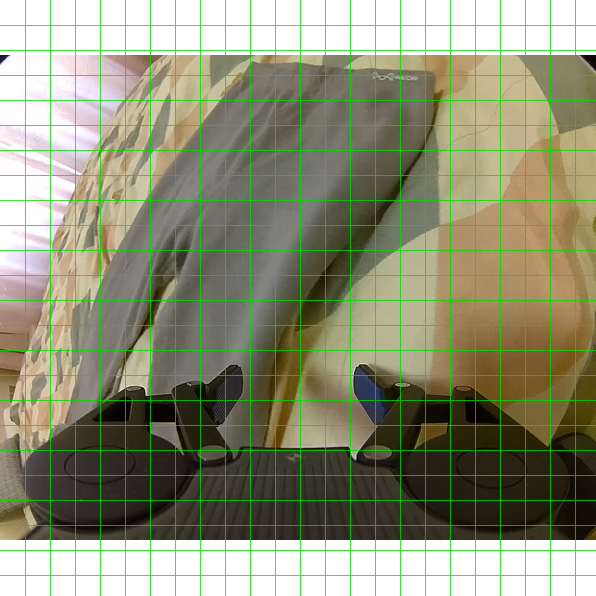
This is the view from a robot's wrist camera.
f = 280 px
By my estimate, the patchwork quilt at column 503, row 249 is 139 millimeters from the camera.
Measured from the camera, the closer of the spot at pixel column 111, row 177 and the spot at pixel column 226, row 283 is the spot at pixel column 226, row 283.
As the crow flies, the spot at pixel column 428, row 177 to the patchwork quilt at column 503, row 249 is 79 millimeters.
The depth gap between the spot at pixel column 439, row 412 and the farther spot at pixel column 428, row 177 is 93 millimeters.
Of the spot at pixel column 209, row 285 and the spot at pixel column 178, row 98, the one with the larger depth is the spot at pixel column 178, row 98.
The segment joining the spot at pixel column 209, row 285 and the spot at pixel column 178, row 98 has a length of 459 millimeters.
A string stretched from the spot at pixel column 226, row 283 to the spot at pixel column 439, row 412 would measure 201 millimeters.
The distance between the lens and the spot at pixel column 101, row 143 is 755 millimeters.
